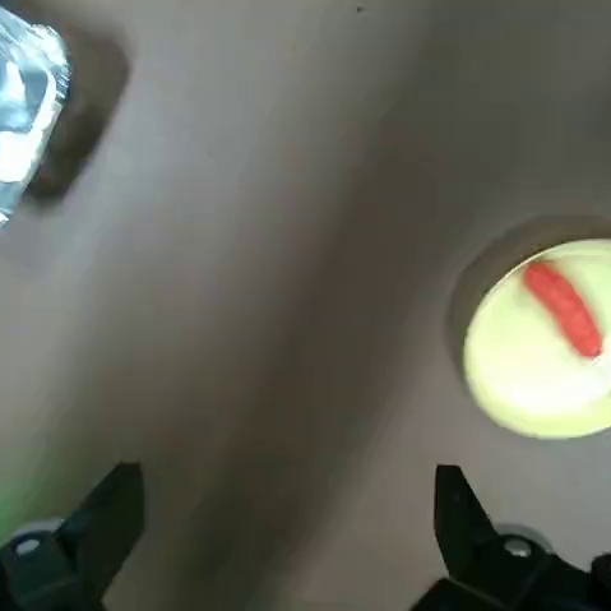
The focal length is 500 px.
Query: To approach the red-orange sausage located at (555,292) from its side facing toward the gripper, should you come in from the right or left, in the camera's view?
Result: Left
Query: To centre the yellow plate located at (536,387) by trimming the frame, which side should I trim, left or right?
Result: Left
